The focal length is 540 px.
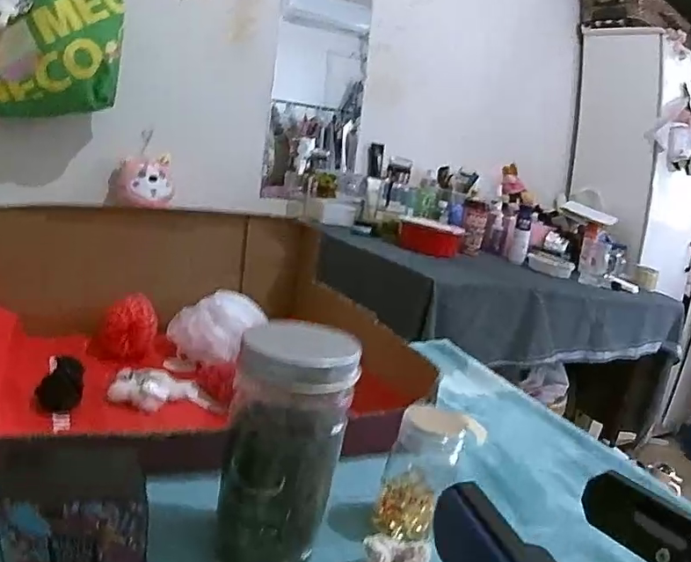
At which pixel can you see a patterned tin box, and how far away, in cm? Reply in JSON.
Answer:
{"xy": [74, 536], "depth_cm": 18.8}

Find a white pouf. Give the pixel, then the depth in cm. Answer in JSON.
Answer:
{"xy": [213, 324], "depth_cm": 47.3}

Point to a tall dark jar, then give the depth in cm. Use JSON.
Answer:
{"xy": [283, 453], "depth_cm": 23.1}

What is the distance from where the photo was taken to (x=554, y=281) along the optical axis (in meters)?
1.297

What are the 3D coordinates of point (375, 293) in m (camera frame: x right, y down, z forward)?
(0.065, 0.025, 1.142)

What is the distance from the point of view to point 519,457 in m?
0.436

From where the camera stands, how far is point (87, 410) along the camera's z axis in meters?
0.367

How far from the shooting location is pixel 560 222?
5.570 feet

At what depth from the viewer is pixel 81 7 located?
97.5 centimetres

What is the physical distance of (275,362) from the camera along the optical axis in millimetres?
225

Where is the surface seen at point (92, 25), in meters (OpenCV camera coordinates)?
(-0.516, -0.582, 0.998)

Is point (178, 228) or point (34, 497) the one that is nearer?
point (34, 497)

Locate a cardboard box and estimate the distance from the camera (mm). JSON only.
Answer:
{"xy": [121, 241], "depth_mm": 505}

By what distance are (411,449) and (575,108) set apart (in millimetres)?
2160

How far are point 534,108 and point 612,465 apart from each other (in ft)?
5.823

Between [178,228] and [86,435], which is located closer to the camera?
[86,435]

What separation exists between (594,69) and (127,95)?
1.773m

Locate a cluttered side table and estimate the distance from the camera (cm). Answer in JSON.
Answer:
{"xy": [500, 286], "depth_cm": 108.4}

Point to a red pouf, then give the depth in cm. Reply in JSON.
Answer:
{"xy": [127, 324], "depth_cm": 45.4}

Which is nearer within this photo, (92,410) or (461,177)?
(92,410)

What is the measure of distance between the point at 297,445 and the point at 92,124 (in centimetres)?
125.8

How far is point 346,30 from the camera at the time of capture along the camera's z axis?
150.2 centimetres

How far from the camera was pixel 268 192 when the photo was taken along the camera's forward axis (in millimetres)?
1508
